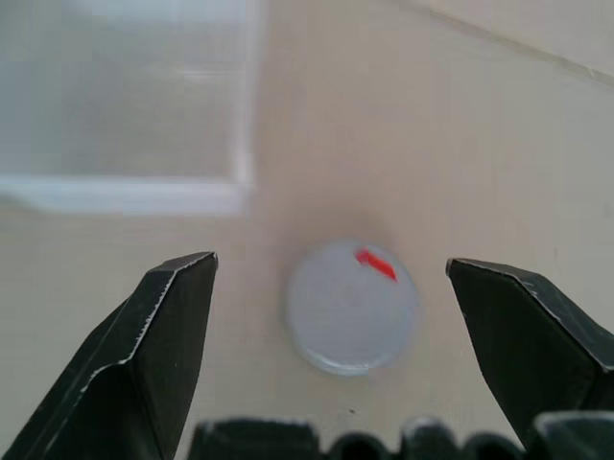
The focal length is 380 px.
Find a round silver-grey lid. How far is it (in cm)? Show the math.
Location: (351, 307)
Endpoints: (334, 373), (364, 244)
Apparent span = √((364 − 334)² + (373 − 244)²) = 132 px
Real span ≈ 5.4 cm
Distance = focal length × real span ÷ apparent span = 380 × 5.4 ÷ 132 = 15.5 cm
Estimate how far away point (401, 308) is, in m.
0.145
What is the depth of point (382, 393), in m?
0.127
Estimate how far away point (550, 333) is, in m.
0.065
